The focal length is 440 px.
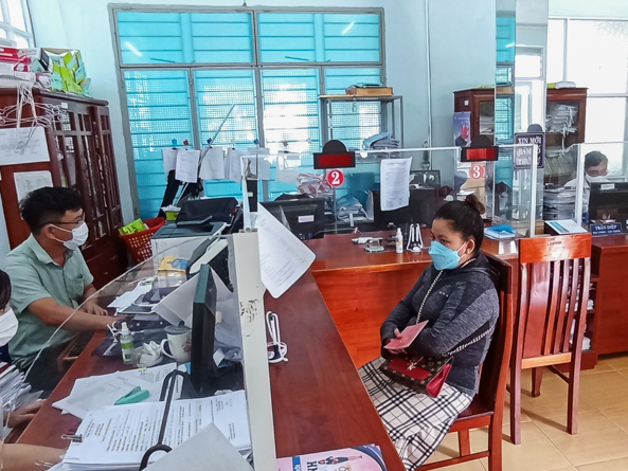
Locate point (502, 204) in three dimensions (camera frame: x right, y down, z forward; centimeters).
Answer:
(135, -22, 322)

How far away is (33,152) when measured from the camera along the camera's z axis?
8.26ft

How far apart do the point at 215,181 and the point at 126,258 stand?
131 cm

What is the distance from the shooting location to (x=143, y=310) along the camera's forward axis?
106cm

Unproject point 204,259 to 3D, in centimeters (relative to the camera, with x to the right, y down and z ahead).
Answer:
(-24, 5, 96)

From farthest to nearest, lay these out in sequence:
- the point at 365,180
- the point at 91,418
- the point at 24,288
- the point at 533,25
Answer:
the point at 365,180 > the point at 533,25 > the point at 24,288 > the point at 91,418

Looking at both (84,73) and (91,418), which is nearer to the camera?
(91,418)

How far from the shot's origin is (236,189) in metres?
4.86

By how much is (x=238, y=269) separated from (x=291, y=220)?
212 cm

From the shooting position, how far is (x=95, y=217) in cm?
342

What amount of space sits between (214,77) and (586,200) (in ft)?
11.6

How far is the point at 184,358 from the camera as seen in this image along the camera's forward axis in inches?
41.9

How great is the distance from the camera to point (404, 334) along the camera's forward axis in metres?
1.64

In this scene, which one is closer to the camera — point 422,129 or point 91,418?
point 91,418

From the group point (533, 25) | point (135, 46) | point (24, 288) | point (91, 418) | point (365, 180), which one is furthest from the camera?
point (135, 46)

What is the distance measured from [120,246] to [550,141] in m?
4.56

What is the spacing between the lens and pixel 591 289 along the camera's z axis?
2522 mm

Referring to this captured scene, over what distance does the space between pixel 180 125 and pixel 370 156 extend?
2.82 meters

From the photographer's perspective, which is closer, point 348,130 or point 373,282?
point 373,282

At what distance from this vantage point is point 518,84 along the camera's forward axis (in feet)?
9.23

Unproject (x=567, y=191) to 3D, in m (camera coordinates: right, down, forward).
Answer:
(1.62, -0.29, 2.90)

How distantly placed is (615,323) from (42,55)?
13.6 feet

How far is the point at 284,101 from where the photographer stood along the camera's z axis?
476 centimetres
